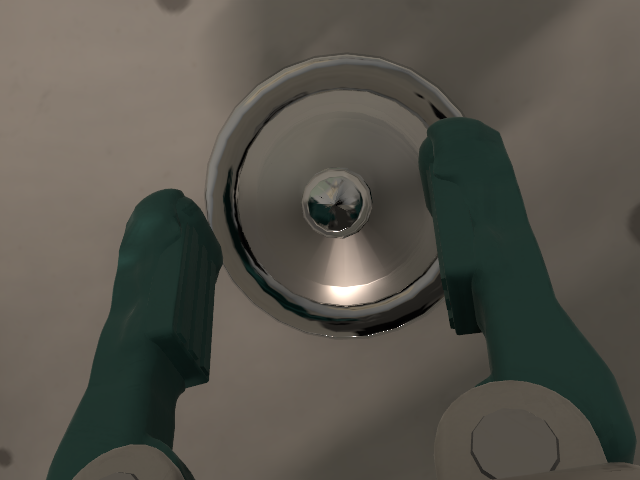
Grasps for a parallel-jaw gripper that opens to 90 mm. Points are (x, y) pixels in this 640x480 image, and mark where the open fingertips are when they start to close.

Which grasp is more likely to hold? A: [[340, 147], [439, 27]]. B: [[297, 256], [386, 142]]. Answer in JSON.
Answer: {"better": "B", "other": "finger_hits_object"}

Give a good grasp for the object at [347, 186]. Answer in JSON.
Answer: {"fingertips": [[313, 136], [367, 265]]}

